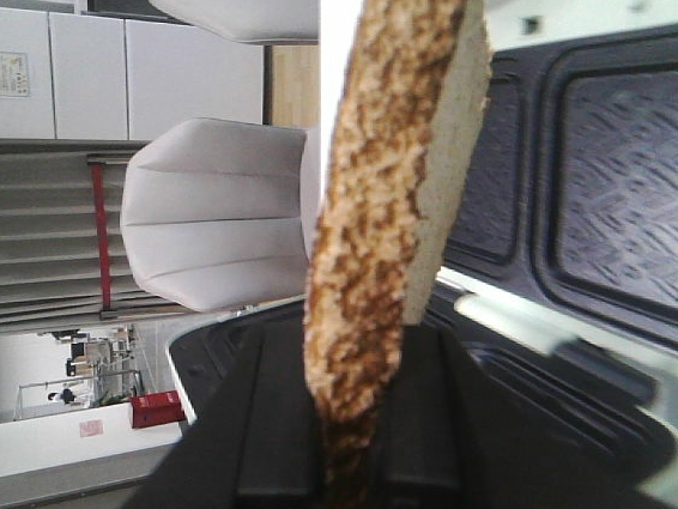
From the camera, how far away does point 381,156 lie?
8.2cm

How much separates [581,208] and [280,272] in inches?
50.07

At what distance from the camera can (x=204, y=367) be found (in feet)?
1.05

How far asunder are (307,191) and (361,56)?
1.50 m

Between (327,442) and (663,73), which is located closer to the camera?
(327,442)

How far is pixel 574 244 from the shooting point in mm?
298

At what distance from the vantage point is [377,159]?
8.2 cm

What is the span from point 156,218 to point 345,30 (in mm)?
1041

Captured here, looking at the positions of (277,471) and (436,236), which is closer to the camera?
(277,471)

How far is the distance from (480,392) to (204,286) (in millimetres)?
1418

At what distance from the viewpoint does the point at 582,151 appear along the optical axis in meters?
0.29

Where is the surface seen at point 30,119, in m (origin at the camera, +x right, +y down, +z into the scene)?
(-1.410, -0.620, 2.707)

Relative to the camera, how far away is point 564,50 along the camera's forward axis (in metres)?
0.29

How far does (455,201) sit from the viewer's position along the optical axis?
108 millimetres

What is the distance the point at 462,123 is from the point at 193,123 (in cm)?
142.0

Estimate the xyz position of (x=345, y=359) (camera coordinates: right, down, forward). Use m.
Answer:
(0.001, 0.016, 0.092)

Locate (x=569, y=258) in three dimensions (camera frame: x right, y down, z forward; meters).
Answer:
(0.118, 0.002, 0.301)

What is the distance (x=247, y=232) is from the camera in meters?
1.57

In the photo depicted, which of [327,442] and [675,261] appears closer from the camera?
[327,442]

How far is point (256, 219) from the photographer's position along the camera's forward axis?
1.59 metres

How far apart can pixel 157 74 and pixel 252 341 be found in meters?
3.04

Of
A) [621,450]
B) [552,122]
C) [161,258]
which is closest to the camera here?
[621,450]

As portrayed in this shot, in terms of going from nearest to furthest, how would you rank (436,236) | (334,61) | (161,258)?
(436,236), (334,61), (161,258)
